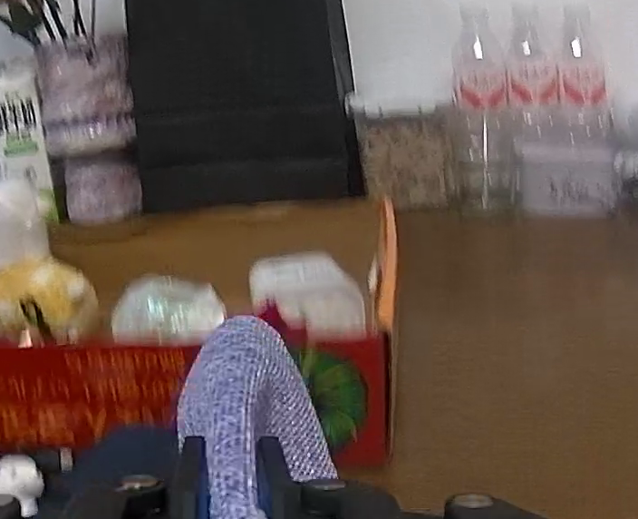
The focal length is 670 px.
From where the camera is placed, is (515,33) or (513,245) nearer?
(513,245)

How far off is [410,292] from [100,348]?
278 millimetres

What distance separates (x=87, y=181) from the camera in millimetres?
823

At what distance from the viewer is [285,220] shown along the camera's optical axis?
0.500 meters

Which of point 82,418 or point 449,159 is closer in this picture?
point 82,418

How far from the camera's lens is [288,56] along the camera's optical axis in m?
0.724

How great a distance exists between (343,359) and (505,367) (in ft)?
0.475

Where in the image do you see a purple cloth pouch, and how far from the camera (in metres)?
(252, 409), 0.146 metres

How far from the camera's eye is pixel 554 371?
374mm

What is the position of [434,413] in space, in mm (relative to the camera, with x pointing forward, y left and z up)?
(347, -62, -80)

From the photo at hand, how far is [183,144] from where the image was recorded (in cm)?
78.1

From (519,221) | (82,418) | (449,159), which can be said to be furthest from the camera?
(449,159)

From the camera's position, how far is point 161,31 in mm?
750

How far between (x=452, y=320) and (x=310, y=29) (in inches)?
15.65

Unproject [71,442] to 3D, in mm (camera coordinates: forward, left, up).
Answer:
(313, 123, -91)

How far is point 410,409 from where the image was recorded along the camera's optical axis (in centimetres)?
35.1

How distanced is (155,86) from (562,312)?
0.539 metres

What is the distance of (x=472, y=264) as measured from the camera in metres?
0.565

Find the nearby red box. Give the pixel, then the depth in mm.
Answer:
[48, 391], 302 mm
